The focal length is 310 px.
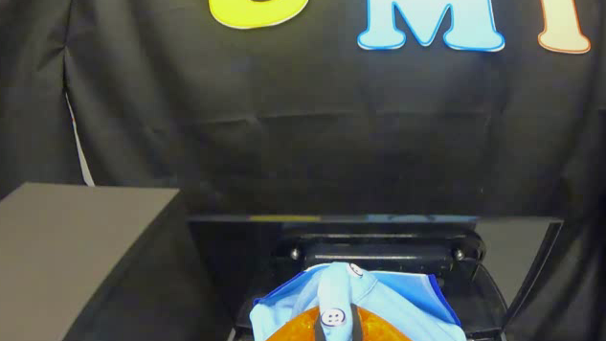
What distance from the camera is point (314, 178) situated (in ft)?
2.61

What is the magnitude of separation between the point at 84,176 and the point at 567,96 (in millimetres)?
1408

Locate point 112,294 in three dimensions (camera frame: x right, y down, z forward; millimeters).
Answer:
(-153, 107, 185)

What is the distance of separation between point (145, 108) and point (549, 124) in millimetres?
1065

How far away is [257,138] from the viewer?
2.559 ft

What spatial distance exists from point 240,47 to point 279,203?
484 mm

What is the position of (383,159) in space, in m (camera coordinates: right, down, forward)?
(0.195, -0.031, 0.733)

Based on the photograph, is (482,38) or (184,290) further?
(482,38)

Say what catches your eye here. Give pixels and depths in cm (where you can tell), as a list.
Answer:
- light blue shirt (405, 316)
- washing machine (491, 257): 22.5 cm
- lid (56, 277)

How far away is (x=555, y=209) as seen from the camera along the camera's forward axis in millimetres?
681

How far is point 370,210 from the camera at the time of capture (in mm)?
801

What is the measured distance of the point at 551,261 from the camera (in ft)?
2.48

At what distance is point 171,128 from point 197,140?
0.09 meters

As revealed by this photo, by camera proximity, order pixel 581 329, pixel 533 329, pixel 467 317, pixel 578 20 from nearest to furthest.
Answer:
pixel 467 317 → pixel 578 20 → pixel 581 329 → pixel 533 329

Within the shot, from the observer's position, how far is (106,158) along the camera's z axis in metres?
0.80

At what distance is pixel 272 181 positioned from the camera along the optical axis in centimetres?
82.3

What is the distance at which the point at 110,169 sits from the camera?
0.82 meters

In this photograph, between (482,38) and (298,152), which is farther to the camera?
(298,152)
